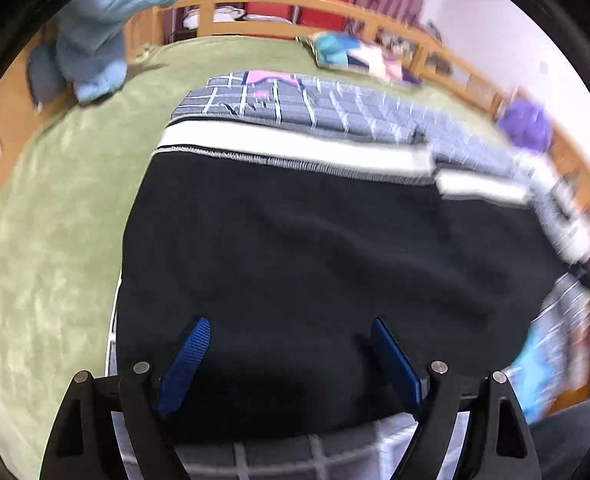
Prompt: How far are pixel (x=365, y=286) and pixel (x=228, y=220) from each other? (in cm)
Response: approx 10.3 cm

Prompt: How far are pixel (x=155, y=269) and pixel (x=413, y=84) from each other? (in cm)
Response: approx 82.7 cm

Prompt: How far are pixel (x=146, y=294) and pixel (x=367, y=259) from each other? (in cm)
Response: approx 14.5 cm

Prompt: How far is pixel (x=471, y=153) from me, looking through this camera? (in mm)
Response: Depth: 367 mm.

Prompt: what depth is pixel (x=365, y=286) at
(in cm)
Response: Approximately 14.8 cm.

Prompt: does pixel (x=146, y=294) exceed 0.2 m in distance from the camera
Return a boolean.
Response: false

